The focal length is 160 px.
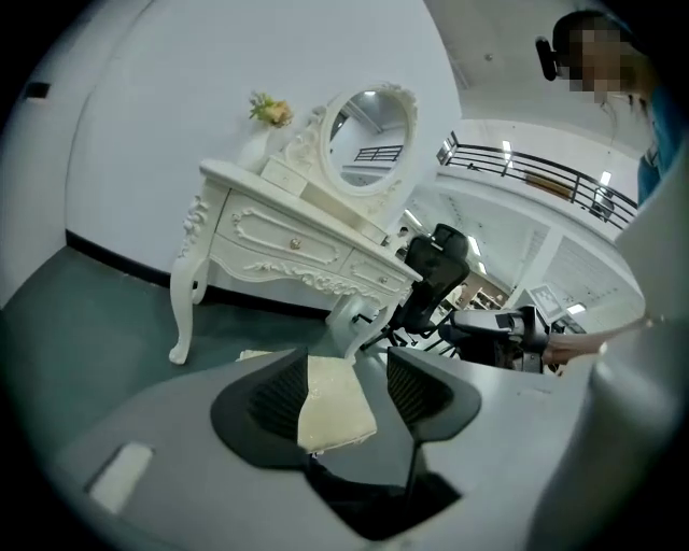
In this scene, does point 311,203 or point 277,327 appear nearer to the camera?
point 311,203

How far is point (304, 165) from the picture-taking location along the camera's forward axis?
642mm

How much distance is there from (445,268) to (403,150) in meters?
0.791

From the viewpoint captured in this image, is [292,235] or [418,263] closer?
[292,235]

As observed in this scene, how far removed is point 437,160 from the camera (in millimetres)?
2615

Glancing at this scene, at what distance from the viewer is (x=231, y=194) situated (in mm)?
306

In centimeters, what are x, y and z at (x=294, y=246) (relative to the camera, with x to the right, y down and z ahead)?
(-14.2, -7.2, 42.2)

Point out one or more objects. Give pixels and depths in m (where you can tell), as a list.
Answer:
- stool (329, 403)
- desk (291, 242): 0.414 m
- oval mirror (368, 139)

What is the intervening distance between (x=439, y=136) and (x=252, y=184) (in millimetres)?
1239

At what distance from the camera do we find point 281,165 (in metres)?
0.510

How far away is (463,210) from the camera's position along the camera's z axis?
10.306 feet

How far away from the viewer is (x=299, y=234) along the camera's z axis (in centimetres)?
42.0

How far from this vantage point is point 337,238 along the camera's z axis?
0.489 m

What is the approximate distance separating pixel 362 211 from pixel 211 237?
0.760 m

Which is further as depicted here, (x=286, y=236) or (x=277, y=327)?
(x=277, y=327)

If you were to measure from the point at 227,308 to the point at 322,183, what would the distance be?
889 millimetres

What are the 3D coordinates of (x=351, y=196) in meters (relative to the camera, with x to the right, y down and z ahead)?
(0.023, -0.416, 0.824)

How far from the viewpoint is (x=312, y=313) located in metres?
1.245
